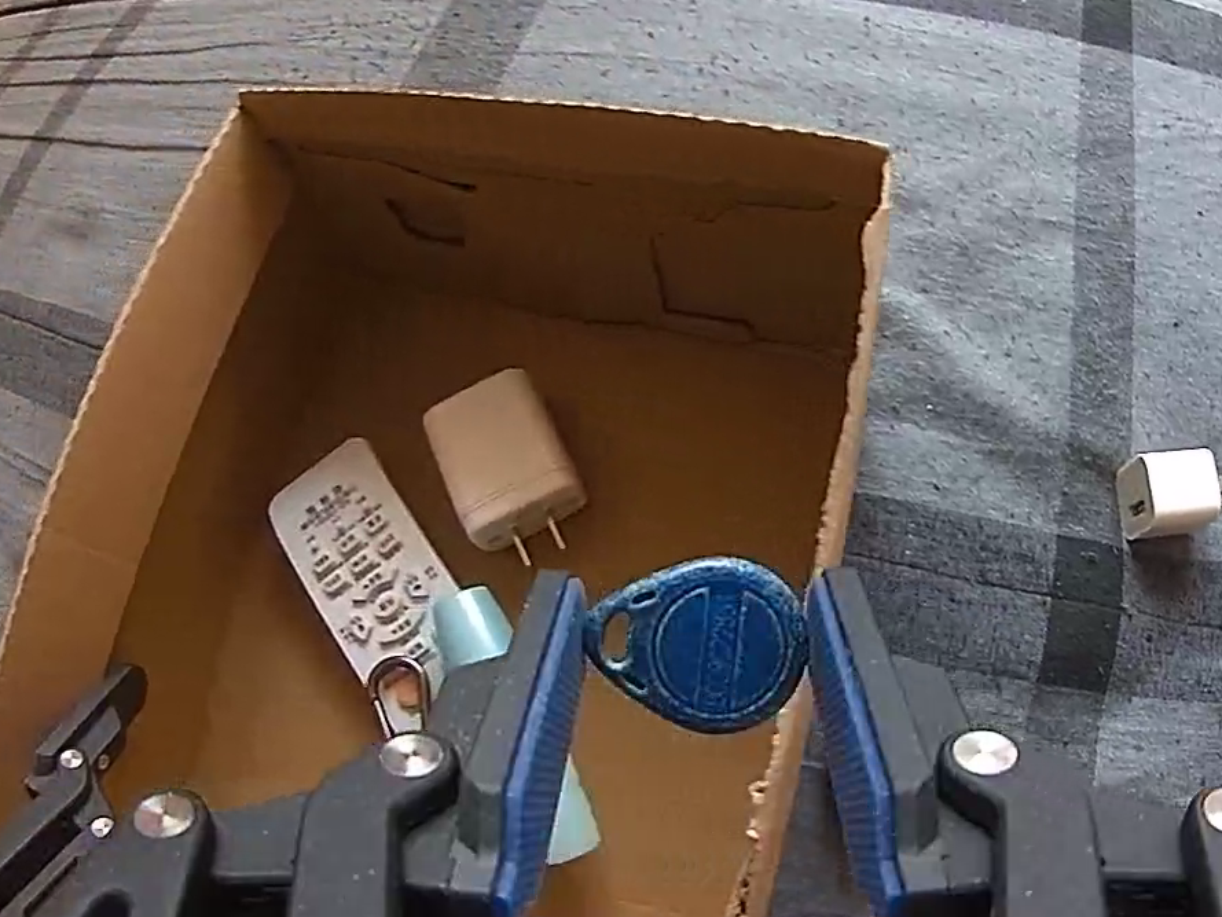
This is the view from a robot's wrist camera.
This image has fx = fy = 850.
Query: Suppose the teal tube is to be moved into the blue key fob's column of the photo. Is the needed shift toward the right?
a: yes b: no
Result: a
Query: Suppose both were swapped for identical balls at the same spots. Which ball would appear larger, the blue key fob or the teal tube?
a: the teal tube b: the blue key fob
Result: b
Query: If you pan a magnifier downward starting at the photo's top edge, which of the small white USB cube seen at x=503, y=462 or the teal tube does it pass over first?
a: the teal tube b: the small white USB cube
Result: b
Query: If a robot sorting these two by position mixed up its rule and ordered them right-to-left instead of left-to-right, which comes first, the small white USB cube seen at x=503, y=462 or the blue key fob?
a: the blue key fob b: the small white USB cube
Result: a
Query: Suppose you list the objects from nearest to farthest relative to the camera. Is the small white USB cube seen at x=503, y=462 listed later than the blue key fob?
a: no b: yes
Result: b
